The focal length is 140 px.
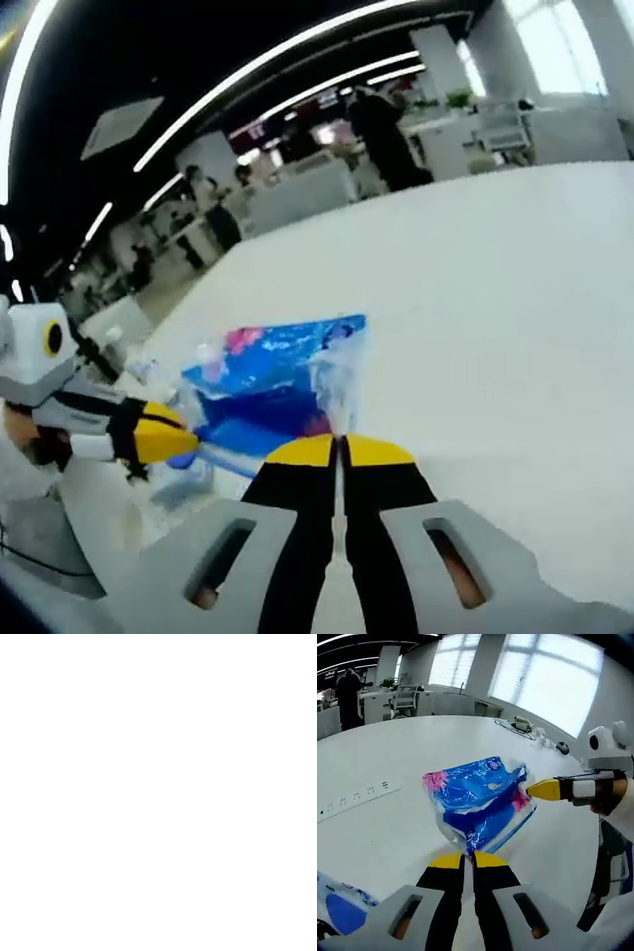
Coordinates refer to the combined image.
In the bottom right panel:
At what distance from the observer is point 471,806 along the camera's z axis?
141 millimetres

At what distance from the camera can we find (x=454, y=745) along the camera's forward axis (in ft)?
1.788

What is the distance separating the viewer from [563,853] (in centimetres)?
29.7

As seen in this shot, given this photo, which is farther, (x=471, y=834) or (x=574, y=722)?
(x=574, y=722)

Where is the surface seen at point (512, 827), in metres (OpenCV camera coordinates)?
(0.045, 0.041, 0.160)

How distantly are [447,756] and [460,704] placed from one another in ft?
3.386

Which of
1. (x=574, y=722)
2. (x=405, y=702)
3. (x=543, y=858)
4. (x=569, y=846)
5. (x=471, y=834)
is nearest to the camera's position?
(x=471, y=834)

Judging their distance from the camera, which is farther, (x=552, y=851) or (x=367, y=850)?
(x=552, y=851)

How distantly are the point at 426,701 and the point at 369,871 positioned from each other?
330.8 cm

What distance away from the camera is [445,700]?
1078mm

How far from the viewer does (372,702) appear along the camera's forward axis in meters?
1.683

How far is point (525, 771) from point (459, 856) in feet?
0.469

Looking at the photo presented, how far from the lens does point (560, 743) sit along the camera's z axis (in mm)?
1153

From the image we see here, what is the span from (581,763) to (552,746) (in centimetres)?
38.1

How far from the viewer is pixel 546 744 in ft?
3.449

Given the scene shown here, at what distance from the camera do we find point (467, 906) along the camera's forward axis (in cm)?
17.0

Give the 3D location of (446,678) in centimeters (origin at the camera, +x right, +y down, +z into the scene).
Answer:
(-69.0, -293.2, 262.7)

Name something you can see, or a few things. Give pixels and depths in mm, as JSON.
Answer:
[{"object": "dark mouse", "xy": [562, 747], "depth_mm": 1117}, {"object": "flush socket strip", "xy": [352, 799], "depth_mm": 234}, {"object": "white table", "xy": [385, 759], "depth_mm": 370}]
